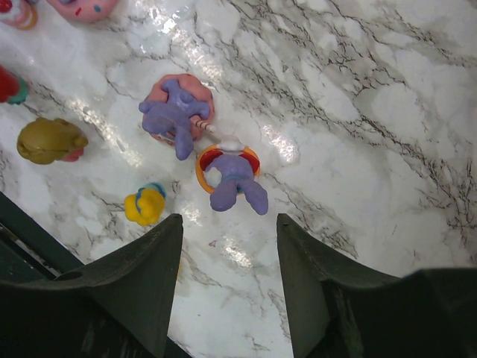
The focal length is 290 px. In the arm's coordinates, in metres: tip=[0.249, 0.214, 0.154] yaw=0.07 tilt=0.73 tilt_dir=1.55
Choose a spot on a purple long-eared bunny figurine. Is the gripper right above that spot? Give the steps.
Purple long-eared bunny figurine: at (229, 173)
Spot straight below the gripper: (226, 205)
Offset right in the picture ≈ 0.003 m
Offset up in the picture ≈ 0.016 m
Picture right, in the arm's axes = (cos(yaw), sin(yaw)) = (cos(0.07), sin(0.07)) = (0.998, 0.070)
Picture up, in the arm's axes = (-sin(yaw), cos(yaw)) = (-0.070, 0.998)
Move = offset right * picture right + offset up * picture up = 0.003 * (0.998, 0.070) + 0.016 * (-0.070, 0.998) = (0.002, 0.016) m
New position = tip + move = (0.249, 0.214) + (0.002, 0.016) = (0.251, 0.230) m
Distance to move = sqrt(0.002^2 + 0.016^2) = 0.016 m
Lined up (within 0.02 m)? 0.016 < 0.02, so yes
